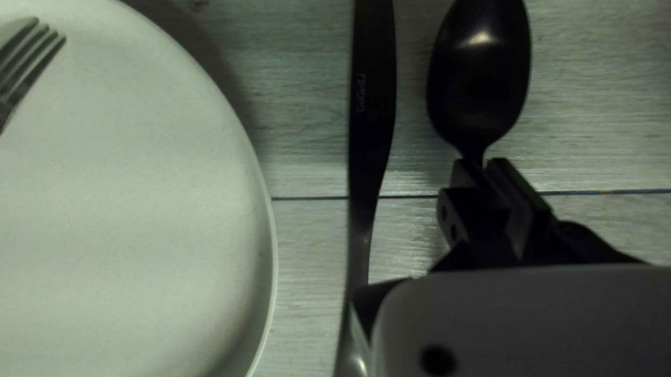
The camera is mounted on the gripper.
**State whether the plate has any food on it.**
There is no food on the visible part of the plate.

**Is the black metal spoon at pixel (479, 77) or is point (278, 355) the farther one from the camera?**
point (278, 355)

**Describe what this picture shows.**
A robot gripper is at a dark spoon beside a knife and a pale plate with a fork on it, all on a light wood-grain surface.

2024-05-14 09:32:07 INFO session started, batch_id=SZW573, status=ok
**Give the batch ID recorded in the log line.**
SZW573

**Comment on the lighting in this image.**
Dim, with dark shadows

